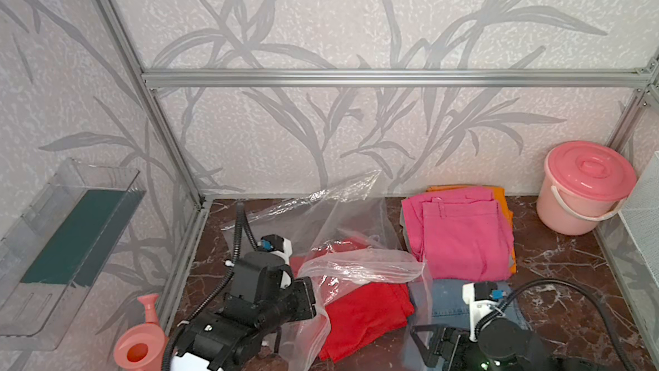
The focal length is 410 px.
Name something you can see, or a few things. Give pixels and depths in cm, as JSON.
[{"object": "orange folded trousers", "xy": [503, 205], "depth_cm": 115.7}, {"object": "pink garment in bag", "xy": [457, 234], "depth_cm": 102.5}, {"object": "pink lidded bucket", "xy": [568, 203], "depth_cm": 102.3}]
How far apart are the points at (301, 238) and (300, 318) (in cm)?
42.9
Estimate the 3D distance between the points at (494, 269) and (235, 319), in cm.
65.3
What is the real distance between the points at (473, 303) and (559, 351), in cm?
43.1
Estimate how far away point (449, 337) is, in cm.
61.4
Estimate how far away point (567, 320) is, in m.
0.97
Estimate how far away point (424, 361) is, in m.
0.61
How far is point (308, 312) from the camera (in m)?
0.66
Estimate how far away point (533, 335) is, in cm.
49.5
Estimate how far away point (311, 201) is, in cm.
118.0
